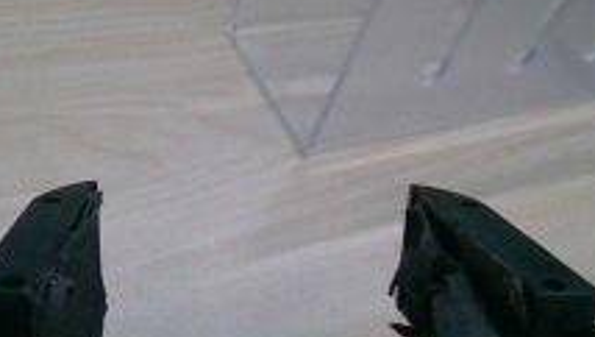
The spot at [246, 123] has a depth from the camera of 8.4 inches.
The distance of the spot at [154, 254] from the spot at [109, 87] is about 2.7 inches.
The z-distance from the camera to the spot at [526, 96] is 9.8 inches.
When the spot at [109, 87] and the spot at [479, 313] are compared by camera distance, the farther is the spot at [109, 87].
As the crow flies, the spot at [65, 101] to the spot at [479, 313] is 6.1 inches.
Measured in 3D, the distance from the spot at [154, 62] to the spot at [246, 123] is 1.7 inches.
